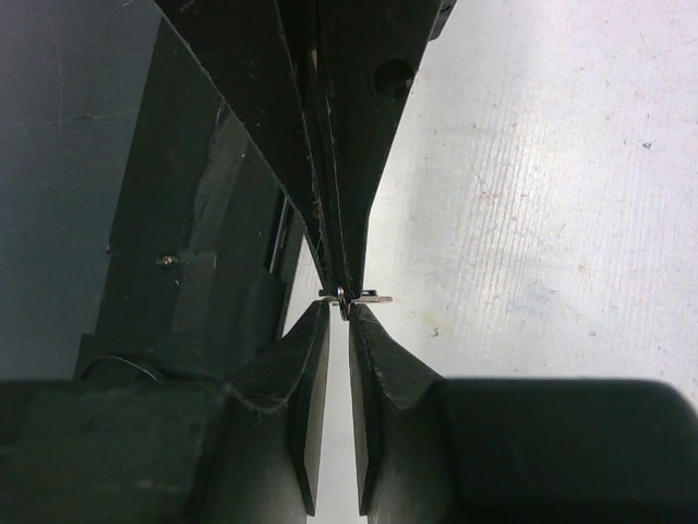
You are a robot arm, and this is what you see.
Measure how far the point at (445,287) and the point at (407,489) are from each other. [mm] approximately 255 millimeters
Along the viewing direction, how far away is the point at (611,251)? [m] approximately 0.283 meters
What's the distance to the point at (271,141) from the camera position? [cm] approximately 9.4 centimeters
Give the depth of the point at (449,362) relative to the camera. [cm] approximately 29.3 centimeters
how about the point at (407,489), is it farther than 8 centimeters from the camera no
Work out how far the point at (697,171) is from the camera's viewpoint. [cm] approximately 27.9 centimeters
